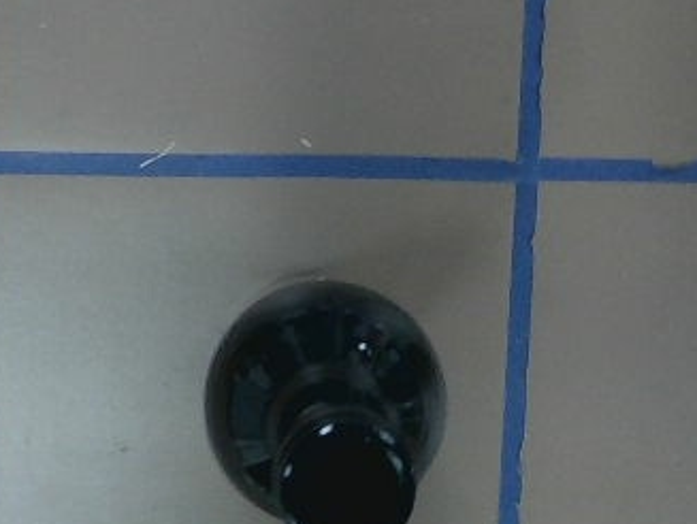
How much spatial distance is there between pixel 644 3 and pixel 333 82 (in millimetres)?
136

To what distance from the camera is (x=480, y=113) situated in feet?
1.435

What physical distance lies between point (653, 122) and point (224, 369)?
24.7 centimetres

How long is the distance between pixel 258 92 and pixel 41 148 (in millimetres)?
98

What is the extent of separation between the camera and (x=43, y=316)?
427 millimetres

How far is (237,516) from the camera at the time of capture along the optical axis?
436 millimetres

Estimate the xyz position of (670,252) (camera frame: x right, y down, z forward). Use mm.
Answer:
(140, -4, 446)

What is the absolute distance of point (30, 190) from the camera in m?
0.425

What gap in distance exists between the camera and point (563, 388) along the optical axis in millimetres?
445

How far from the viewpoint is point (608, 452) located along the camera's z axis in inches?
17.60

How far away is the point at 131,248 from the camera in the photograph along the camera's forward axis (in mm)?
429

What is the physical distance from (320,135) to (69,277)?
0.127m

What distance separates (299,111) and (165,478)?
17.3 centimetres

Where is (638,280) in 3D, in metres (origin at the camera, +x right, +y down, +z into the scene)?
(0.127, 0.008, 0.445)

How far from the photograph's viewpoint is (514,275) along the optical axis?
1.447 feet

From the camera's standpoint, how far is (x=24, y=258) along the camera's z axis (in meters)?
0.426

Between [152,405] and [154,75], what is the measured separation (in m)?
0.145

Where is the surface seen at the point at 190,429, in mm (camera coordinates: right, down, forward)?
(-71, 75, 434)
